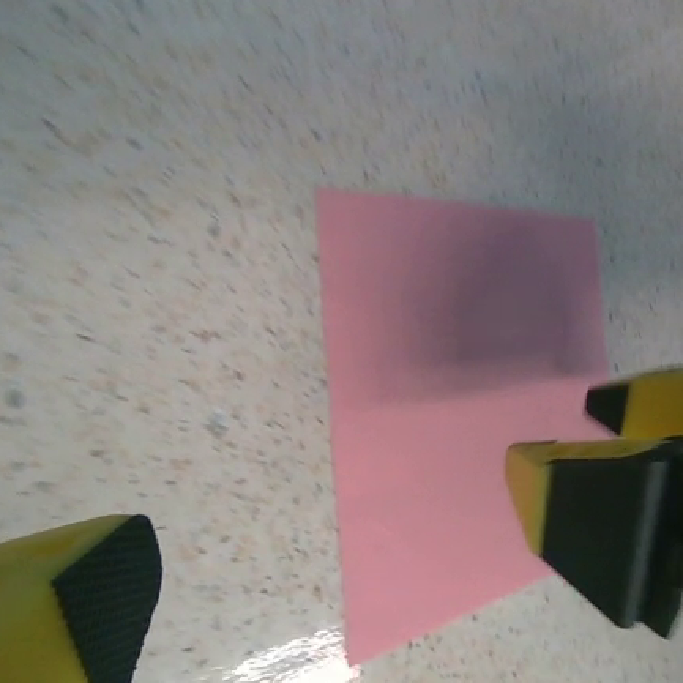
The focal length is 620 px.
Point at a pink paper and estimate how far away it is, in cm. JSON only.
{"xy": [466, 330], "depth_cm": 30.3}
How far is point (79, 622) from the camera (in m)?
0.073
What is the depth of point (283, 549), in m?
0.235
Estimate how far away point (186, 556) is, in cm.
21.2
